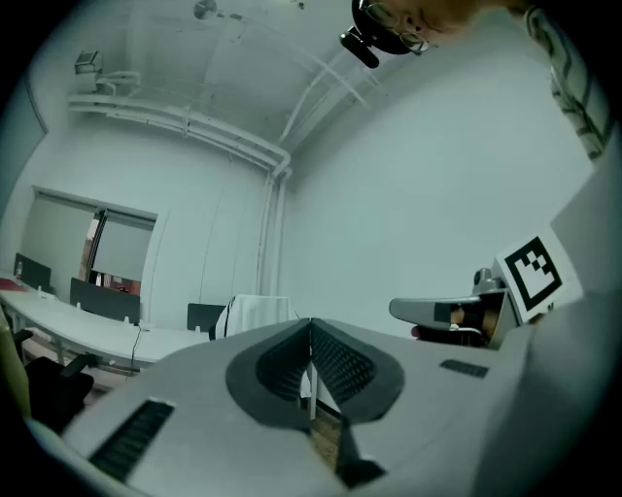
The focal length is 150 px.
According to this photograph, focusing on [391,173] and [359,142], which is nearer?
[391,173]

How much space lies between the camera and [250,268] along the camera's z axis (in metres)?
1.511

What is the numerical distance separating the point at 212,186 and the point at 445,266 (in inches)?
85.34

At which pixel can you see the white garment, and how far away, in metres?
(256, 314), 0.630 metres

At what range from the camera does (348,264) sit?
3.873 ft

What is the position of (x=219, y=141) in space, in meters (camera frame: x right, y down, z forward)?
(-1.081, -1.245, 1.322)

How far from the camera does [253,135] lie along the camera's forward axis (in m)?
1.362

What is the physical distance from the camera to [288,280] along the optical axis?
69.03 inches

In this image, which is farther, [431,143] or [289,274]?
[289,274]

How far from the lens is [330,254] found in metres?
1.351

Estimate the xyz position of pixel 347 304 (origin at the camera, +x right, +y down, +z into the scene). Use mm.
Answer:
(286, 458, 1110)

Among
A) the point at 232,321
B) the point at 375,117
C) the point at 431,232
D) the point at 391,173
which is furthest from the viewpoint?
the point at 375,117

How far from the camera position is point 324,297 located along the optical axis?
4.315ft

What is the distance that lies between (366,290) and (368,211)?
0.625m

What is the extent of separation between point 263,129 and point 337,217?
1.947 metres

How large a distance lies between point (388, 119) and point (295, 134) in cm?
130.3

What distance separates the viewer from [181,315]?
0.980 metres

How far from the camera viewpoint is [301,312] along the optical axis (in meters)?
1.511
